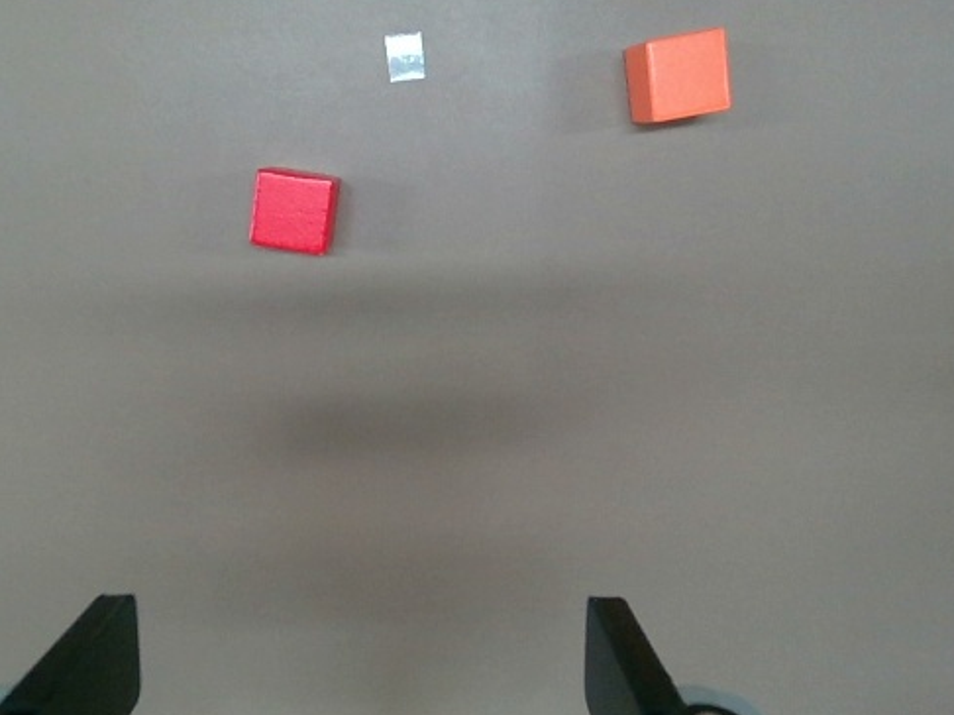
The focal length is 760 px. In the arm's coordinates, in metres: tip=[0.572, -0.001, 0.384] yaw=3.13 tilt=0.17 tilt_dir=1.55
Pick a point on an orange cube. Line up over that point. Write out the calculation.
Orange cube: pixel (680, 77)
Where the gripper would land: (397, 274)
Gap right in the image ≈ 0.177 m
Gap up in the image ≈ 0.127 m
Image right, in the arm's axes = (cos(yaw), sin(yaw)) = (cos(3.13), sin(3.13)) = (-1.000, 0.012)
Image up, in the arm's axes = (-sin(yaw), cos(yaw)) = (-0.012, -1.000)
Move = gap right × image right + gap up × image up = 0.177 × (-1.000, 0.012) + 0.127 × (-0.012, -1.000) = (-0.179, -0.125) m
Target = tip + move = (0.572, -0.001) + (-0.179, -0.125) = (0.393, -0.126) m
Length of the move = √((-0.179)² + (-0.125)²) = 0.218 m
Lined up before the move (within 0.02 m)? 0.218 ≥ 0.02, so no
